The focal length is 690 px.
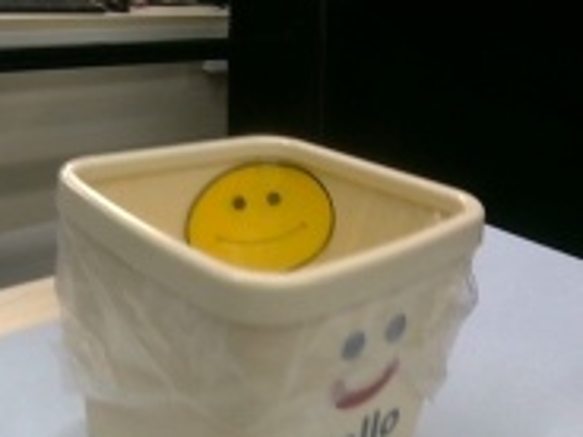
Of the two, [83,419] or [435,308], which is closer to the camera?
[435,308]

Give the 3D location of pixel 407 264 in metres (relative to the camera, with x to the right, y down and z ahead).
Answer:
(0.046, 0.019, 0.280)

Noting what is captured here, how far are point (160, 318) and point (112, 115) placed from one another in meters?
1.52

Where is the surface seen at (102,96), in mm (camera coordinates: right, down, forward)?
(-461, -295, 1680)

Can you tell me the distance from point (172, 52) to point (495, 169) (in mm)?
671

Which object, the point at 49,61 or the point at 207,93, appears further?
the point at 207,93

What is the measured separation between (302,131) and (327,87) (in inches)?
4.66

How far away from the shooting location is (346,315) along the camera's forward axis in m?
0.27

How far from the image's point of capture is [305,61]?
1646mm

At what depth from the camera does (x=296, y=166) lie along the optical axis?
1.354 ft

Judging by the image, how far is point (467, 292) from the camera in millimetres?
325

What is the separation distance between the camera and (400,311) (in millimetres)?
295

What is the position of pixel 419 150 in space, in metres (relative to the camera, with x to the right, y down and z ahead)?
(0.269, -0.141, 1.502)

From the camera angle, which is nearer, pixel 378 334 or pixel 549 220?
pixel 378 334

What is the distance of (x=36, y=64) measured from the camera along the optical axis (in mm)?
1136

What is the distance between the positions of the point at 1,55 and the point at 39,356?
80.6cm

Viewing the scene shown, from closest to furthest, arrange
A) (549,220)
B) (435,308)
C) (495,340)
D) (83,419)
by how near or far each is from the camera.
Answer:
(435,308), (83,419), (495,340), (549,220)

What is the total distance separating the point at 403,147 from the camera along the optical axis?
1.53m

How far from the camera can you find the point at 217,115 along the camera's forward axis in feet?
6.39

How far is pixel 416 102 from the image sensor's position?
1.50 metres

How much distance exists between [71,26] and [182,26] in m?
0.27

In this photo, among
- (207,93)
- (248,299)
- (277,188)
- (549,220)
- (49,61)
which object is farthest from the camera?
(207,93)

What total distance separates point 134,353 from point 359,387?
0.10 metres
